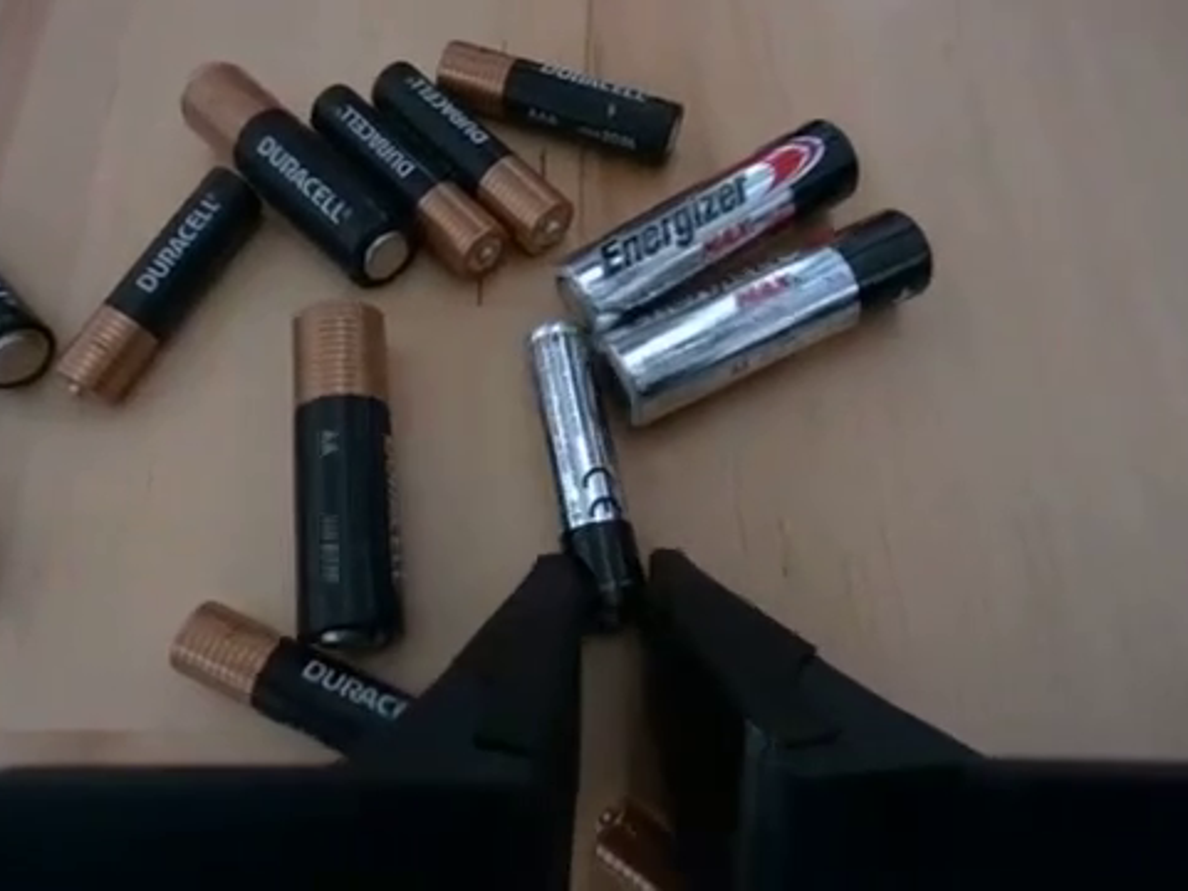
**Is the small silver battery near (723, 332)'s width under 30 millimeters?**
Yes

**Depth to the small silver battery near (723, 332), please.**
11.0 centimeters from the camera.

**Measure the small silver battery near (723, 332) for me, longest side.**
4.9 centimeters.

